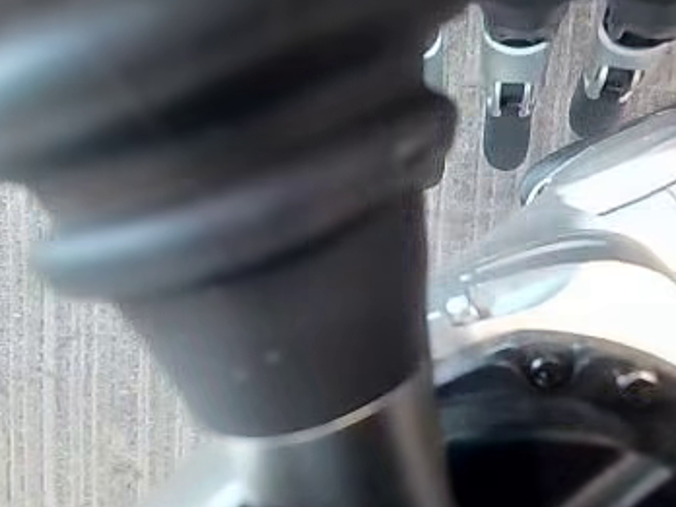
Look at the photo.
(1) checking depth order, the point at (x=529, y=26) or the point at (x=237, y=86) nearer the camera?
Solution: The point at (x=237, y=86).
(2) is the camera less than 2000 mm away from the point at (x=39, y=455)
Reply YES or NO.
Solution: YES.
(3) Can you see whether the point at (x=105, y=379) or the point at (x=480, y=393) is farther from the camera?
Solution: The point at (x=105, y=379).
(4) What distance is there between the point at (x=45, y=253) and the point at (x=610, y=453)? Give it in millimetres.
Solution: 74 mm.
(5) Quick check: how far is the point at (x=480, y=393) from the point at (x=529, y=26)? Give it in millimetres.
Solution: 75 mm.
(6) Quick one: depth of the point at (x=45, y=253)? Give it in millimetres.
Solution: 60 mm.
